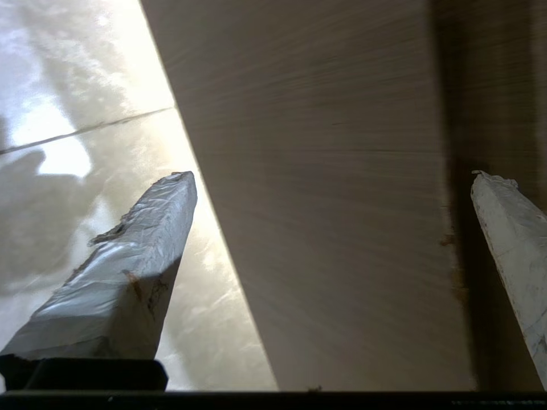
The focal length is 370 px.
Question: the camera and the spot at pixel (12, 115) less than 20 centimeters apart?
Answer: Nope.

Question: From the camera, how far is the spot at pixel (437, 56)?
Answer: 12 centimeters.

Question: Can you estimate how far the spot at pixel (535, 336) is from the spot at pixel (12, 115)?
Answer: 56 centimeters.

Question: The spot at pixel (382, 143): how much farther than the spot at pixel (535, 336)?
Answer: 8 centimeters.

